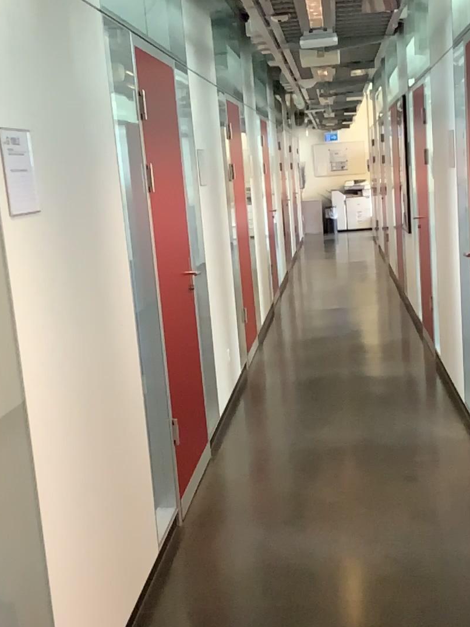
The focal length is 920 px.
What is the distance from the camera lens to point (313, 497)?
14.6 ft

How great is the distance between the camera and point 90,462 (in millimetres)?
2930

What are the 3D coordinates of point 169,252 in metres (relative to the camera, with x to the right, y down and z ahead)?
(-0.31, -0.29, 4.45)

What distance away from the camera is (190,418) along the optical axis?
4818mm

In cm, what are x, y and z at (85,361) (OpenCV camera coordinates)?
(-47, 15, 296)

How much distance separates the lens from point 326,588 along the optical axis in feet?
11.3

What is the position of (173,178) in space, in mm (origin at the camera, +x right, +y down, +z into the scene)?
(-299, -662, 4576)

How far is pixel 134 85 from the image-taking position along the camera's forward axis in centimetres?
383

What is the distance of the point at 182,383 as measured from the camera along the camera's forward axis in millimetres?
4697

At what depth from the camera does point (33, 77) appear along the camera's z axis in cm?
260

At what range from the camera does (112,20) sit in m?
3.50

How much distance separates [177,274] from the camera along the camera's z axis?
4.59 metres
